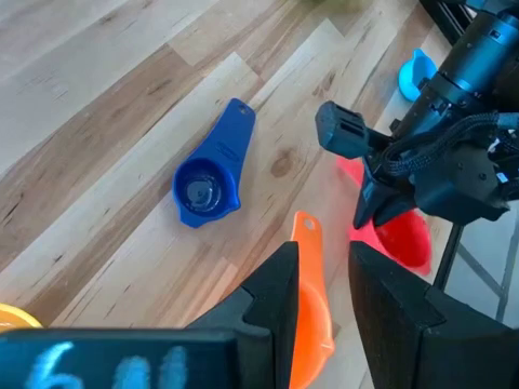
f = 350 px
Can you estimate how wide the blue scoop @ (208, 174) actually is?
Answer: 4.6 centimeters
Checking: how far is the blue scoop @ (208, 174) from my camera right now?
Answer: 29.7 centimeters
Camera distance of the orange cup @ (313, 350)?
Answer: 27.1 centimeters
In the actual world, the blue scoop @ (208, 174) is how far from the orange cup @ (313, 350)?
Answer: 16.6 centimeters
